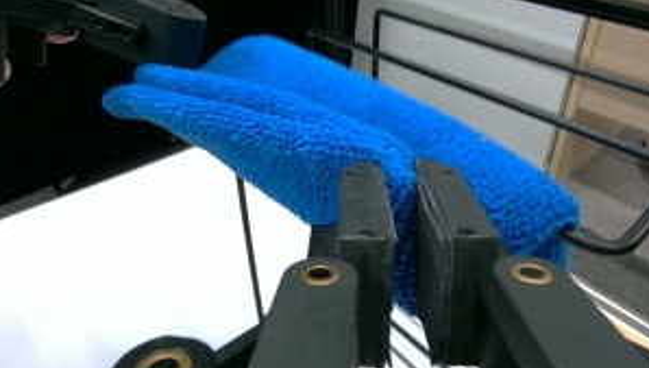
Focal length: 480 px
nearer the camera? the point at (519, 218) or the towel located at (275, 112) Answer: the point at (519, 218)
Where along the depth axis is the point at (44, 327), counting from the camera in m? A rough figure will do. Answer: about 0.43 m
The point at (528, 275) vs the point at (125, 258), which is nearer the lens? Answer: the point at (528, 275)
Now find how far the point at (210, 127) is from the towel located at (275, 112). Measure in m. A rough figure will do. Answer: about 0.02 m
